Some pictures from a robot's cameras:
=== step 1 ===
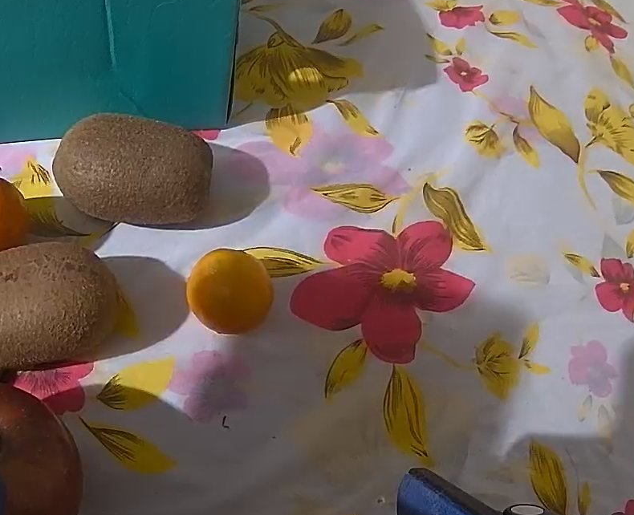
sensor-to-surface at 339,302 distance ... 24.8 centimeters
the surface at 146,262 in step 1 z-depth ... 23.9 centimeters
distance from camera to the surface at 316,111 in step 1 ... 30.4 centimeters
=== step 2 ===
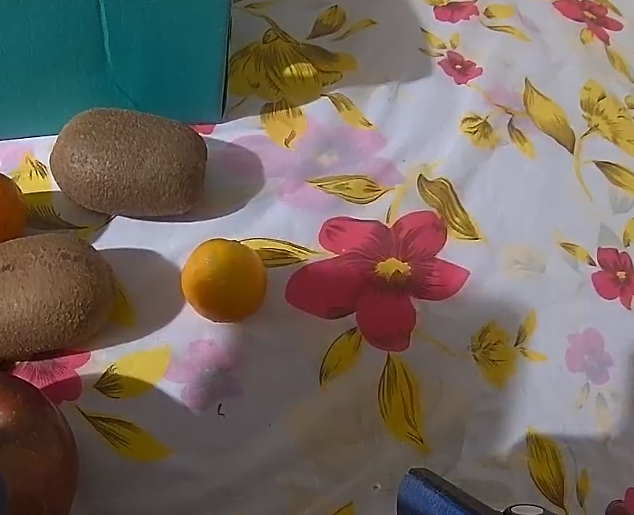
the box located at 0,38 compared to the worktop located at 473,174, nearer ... the box
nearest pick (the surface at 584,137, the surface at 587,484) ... the surface at 587,484
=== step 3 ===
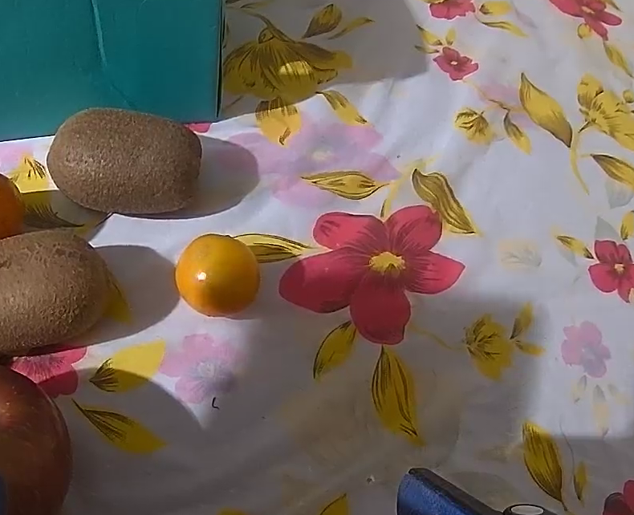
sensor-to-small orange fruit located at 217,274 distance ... 22.0 centimeters
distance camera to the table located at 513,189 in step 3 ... 30.6 centimeters
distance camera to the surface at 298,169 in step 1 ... 28.0 centimeters
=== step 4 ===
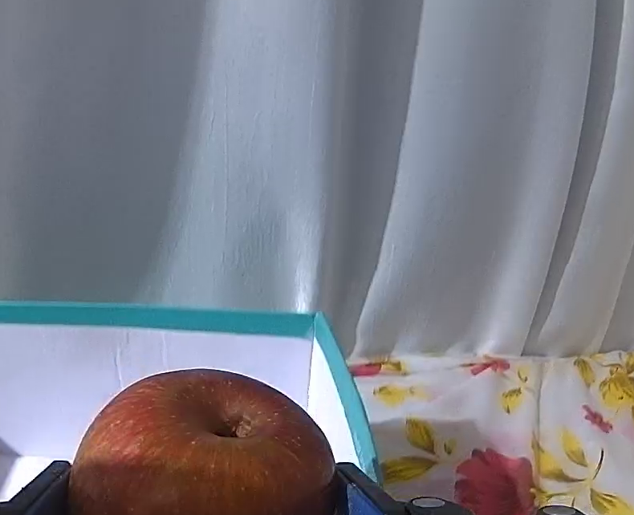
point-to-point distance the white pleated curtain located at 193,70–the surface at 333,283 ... 17.2 centimeters
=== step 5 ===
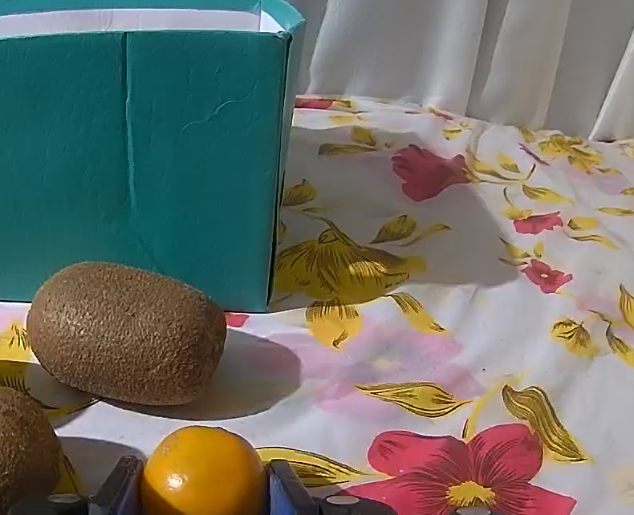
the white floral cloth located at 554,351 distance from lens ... 24.0 centimeters
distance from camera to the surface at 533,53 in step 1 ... 38.4 centimeters
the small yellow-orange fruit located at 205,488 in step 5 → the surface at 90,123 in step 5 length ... 13.0 centimeters
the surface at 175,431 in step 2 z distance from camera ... 20.7 centimeters
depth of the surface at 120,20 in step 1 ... 21.7 centimeters
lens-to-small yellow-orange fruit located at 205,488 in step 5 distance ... 11.6 centimeters
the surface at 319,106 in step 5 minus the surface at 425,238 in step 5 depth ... 19.0 centimeters
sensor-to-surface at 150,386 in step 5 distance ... 17.1 centimeters
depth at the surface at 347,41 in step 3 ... 34.3 centimeters
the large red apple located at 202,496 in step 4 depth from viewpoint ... 10.3 centimeters
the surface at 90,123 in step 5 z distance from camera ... 18.9 centimeters
